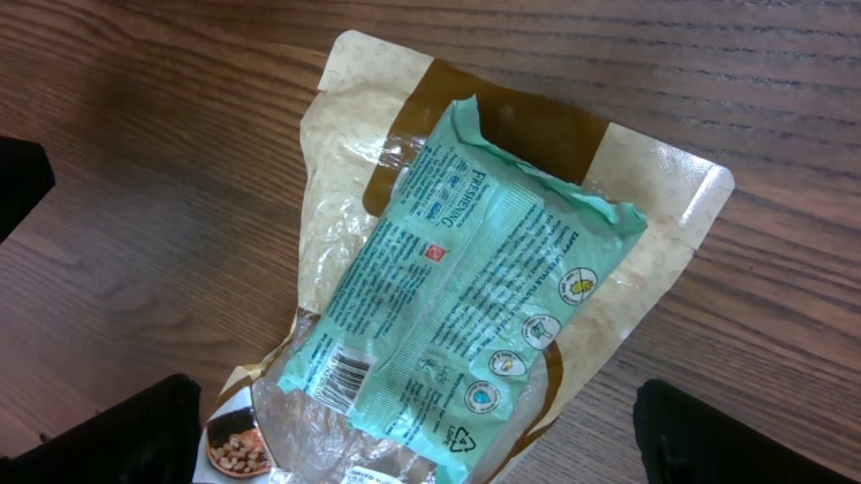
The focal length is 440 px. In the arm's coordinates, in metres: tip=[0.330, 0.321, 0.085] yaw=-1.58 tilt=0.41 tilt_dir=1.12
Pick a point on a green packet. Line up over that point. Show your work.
Green packet: pixel (494, 248)
Spot straight below the gripper: (486, 307)
Error right in the picture ≈ 0.002 m
Error up in the picture ≈ 0.020 m
Picture right, in the arm's axes = (cos(yaw), sin(yaw)) = (cos(-1.58), sin(-1.58)) = (-0.009, -1.000)
Picture up, in the arm's axes = (-sin(yaw), cos(yaw)) = (1.000, -0.009)
Move = error right × picture right + error up × picture up = 0.002 × (-0.009, -1.000) + 0.020 × (1.000, -0.009) = (0.020, -0.002) m
Goal = tip + move = (0.330, 0.321) + (0.020, -0.002) = (0.350, 0.319) m
Distance to move = √(0.020² + (-0.002)²) = 0.02010 m
Already lined up (within 0.02 m)? 0.02010 ≥ 0.02, so no
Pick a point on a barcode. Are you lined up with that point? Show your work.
Barcode: pixel (342, 381)
Spot straight below the gripper: (486, 307)
Error right in the picture ≈ -0.046 m
Error up in the picture ≈ -0.028 m
Picture right, in the arm's axes = (cos(yaw), sin(yaw)) = (cos(-1.58), sin(-1.58)) = (-0.009, -1.000)
Picture up, in the arm's axes = (-sin(yaw), cos(yaw)) = (1.000, -0.009)
Move = error right × picture right + error up × picture up = -0.046 × (-0.009, -1.000) + (-0.028) × (1.000, -0.009) = (-0.028, 0.046) m
Goal = tip + move = (0.330, 0.321) + (-0.028, 0.046) = (0.302, 0.367) m
Distance to move = √((-0.028)² + 0.046²) = 0.054 m
Lined up (within 0.02 m)? 0.054 ≥ 0.02, so no
